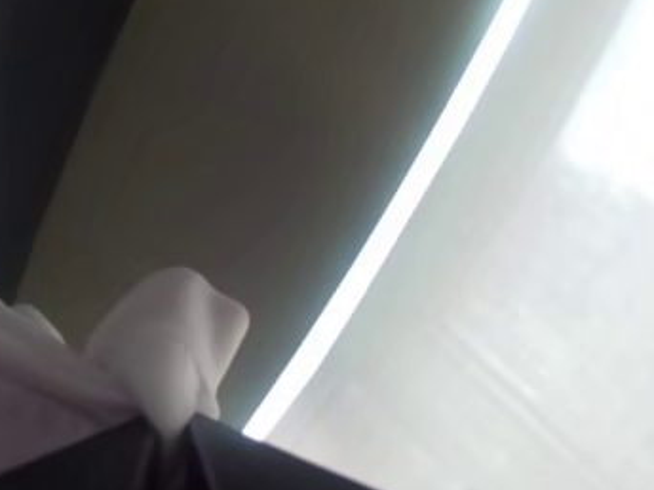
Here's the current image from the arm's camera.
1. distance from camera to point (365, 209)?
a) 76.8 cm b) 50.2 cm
a
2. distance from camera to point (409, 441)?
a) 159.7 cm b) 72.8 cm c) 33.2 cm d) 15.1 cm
b
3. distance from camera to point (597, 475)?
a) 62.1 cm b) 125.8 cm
a
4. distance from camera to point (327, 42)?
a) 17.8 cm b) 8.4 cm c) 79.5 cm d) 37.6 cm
c
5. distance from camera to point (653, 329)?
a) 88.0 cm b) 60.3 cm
b
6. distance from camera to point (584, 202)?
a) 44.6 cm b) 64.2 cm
b
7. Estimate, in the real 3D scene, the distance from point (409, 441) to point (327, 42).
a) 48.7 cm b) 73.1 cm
a
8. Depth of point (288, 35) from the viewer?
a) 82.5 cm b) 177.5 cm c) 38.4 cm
a
